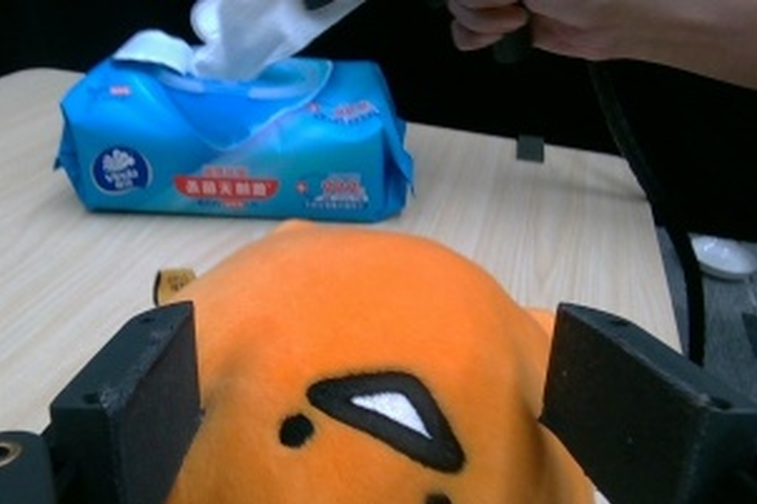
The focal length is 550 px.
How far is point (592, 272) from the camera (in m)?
0.307
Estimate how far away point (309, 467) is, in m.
0.078
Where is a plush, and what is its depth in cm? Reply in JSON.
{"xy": [379, 482], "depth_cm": 7.8}
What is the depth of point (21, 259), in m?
0.302
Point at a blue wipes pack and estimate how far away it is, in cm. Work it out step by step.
Pixel: (276, 144)
Endpoints: (62, 128), (403, 143)
Span in pixels = sqrt((403 - 62)**2 + (143 - 128)**2) = 341 px
Real span ~ 19.7 cm
Depth = focal length * real span / span in pixels = 550 * 19.7 / 341 = 31.8 cm
